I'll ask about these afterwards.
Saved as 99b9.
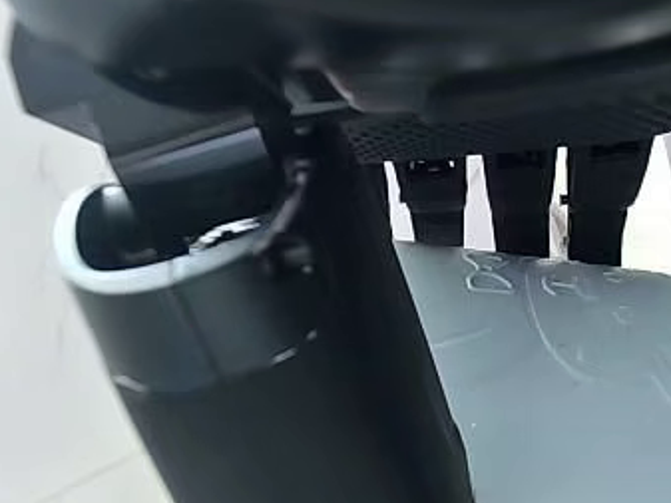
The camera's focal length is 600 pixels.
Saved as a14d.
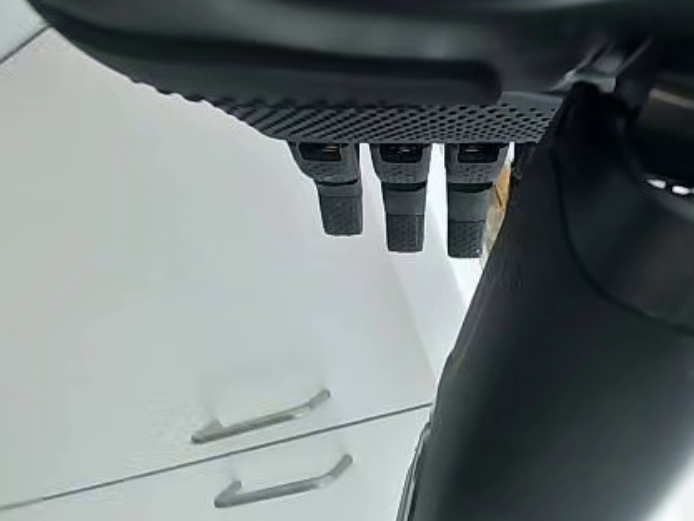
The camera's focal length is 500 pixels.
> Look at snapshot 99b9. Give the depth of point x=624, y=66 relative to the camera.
48 mm
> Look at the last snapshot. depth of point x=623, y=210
49 mm
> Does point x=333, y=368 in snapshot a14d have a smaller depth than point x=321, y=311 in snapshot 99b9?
no
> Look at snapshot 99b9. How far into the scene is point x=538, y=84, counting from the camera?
51 mm
